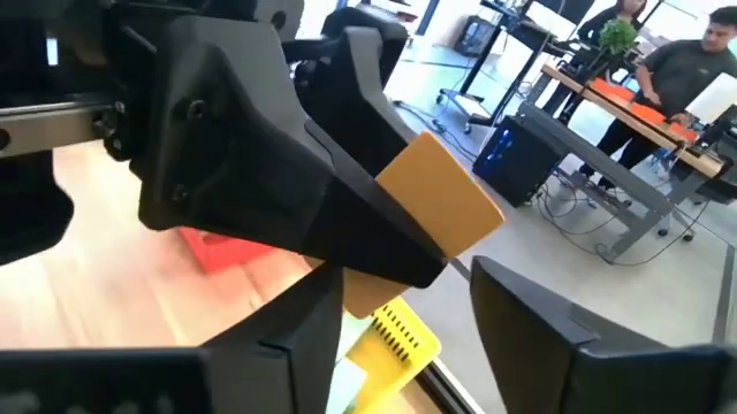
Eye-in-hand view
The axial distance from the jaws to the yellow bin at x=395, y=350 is 22.8 cm.
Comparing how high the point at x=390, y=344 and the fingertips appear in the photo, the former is lower.
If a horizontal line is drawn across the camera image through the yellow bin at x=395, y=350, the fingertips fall above it.
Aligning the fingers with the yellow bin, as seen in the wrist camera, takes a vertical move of 23.0 cm down.
